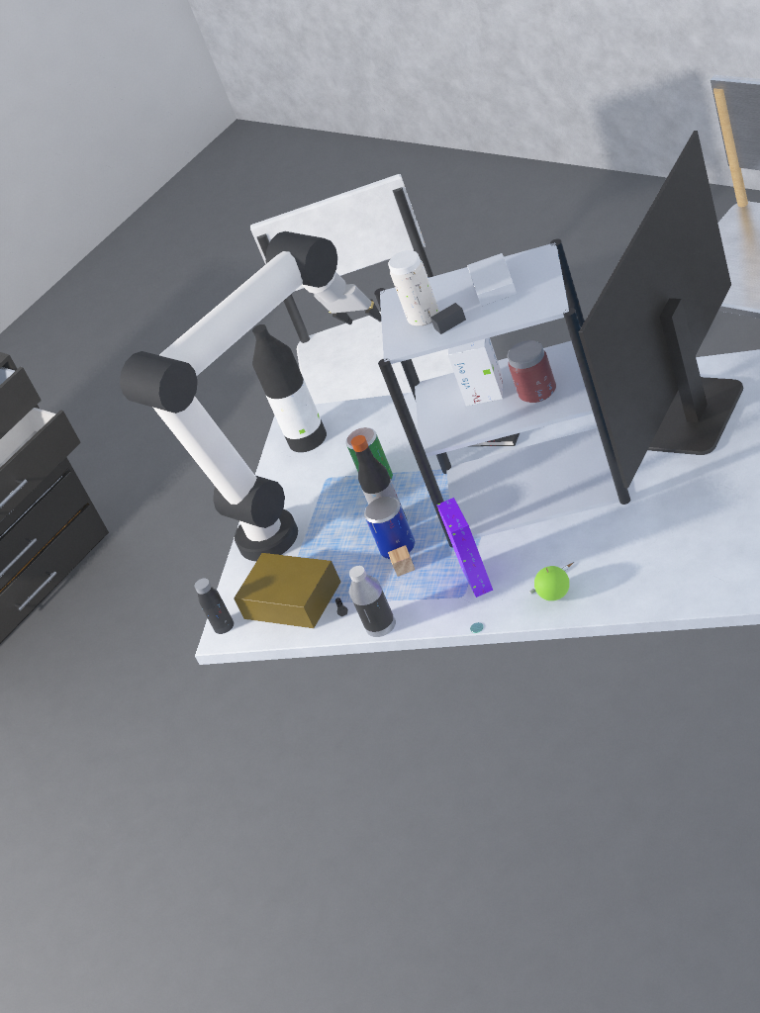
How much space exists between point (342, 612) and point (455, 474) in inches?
16.03

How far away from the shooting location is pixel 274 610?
11.551 ft

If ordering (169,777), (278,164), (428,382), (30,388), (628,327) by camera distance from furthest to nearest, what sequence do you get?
1. (278,164)
2. (30,388)
3. (169,777)
4. (428,382)
5. (628,327)

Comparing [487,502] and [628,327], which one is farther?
[487,502]

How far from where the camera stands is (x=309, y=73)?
21.751 feet

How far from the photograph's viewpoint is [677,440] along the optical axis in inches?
140.53

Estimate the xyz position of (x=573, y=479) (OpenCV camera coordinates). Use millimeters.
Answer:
(384, -54, 3581)

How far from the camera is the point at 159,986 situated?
4125 millimetres

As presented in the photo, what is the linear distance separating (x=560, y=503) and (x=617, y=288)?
1.593 feet

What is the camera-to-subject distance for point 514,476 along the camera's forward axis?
3.642 metres

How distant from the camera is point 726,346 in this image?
5.167 meters

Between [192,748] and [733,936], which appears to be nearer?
[733,936]

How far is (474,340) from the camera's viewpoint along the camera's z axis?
3.241 metres

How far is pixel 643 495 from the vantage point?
137.80 inches

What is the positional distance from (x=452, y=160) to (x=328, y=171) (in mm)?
493

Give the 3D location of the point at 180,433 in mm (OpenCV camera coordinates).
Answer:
(-382, -139, 3459)

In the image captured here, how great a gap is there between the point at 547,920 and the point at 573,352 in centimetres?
127.8
